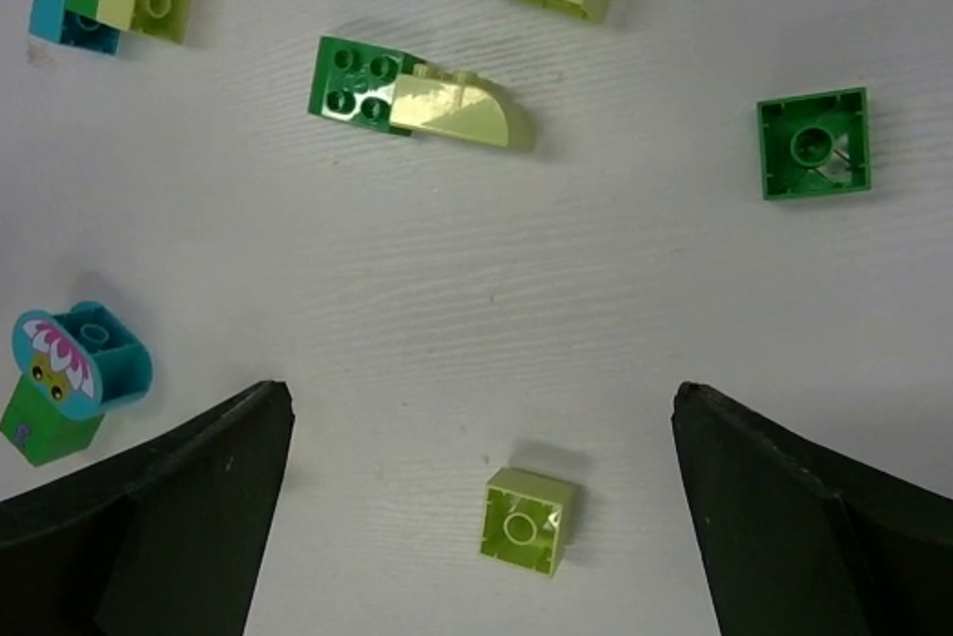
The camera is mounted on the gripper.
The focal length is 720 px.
If someone who confuses left with right were asked to point at the object on the left here, which would they point at, the flat green brick seen at (813, 144) or the small yellow-green brick seen at (531, 522)?
=> the flat green brick
Suppose someone pokes the flat green brick seen at (813, 144) so it slides left in the picture; does it go away from the centre or toward the centre of the frame?
=> toward the centre
